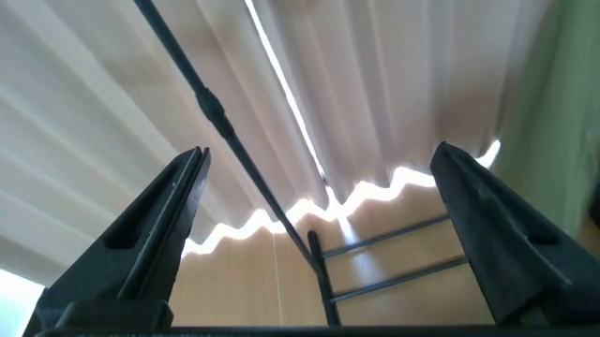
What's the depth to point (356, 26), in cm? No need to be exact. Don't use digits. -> Seventy-three centimetres.
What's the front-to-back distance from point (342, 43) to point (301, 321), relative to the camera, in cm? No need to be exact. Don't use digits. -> Twenty-five centimetres.
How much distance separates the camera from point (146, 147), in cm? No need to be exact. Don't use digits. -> Ninety-four centimetres.
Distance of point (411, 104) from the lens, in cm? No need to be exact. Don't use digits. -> Ninety-two centimetres.
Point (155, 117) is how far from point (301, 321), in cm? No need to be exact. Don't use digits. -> Seventy-eight centimetres.
